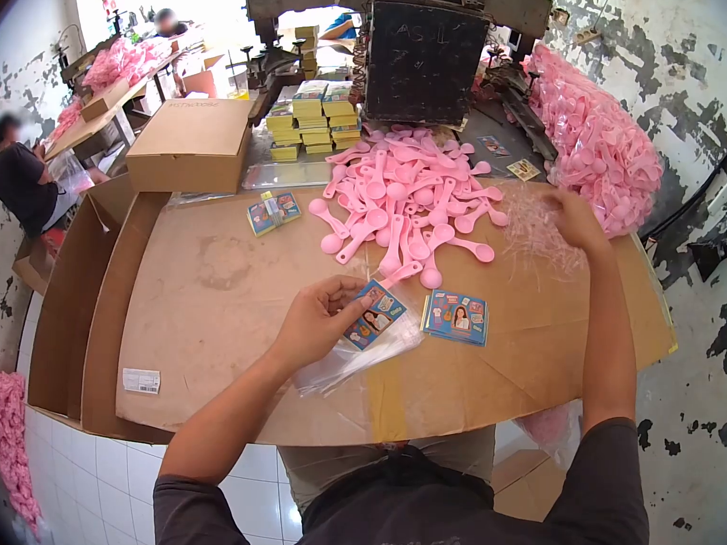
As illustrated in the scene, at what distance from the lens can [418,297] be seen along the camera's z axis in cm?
44.2

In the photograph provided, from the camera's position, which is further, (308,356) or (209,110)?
(209,110)

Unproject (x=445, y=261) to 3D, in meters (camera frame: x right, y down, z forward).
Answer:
(0.136, -0.017, 0.471)

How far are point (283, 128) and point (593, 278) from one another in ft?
2.109

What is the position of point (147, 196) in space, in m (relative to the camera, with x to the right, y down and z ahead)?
(-0.526, -0.183, 0.552)

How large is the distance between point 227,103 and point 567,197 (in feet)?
2.425

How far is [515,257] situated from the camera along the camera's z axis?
1.570ft

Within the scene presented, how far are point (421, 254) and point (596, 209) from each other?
1.341ft

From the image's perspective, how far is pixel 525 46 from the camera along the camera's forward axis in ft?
1.746

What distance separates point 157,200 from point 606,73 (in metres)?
1.763

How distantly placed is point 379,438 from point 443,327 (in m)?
0.186

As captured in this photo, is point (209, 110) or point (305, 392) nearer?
point (305, 392)

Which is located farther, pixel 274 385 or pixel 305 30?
pixel 305 30

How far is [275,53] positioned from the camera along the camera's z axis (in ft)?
1.908

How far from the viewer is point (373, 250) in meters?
0.485

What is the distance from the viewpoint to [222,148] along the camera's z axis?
18.93 inches

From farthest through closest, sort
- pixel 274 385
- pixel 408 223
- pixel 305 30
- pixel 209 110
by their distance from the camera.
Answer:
pixel 305 30 > pixel 209 110 > pixel 408 223 > pixel 274 385

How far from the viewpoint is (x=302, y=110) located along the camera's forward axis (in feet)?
1.702

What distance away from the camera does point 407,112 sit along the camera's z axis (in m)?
0.503

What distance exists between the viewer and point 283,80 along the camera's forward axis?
0.644m

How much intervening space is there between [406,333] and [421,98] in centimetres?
42.6

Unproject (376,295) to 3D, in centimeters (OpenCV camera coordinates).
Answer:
(1.6, 2.9, 37.0)

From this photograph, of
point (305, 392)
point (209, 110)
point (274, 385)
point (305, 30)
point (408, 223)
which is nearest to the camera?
point (274, 385)
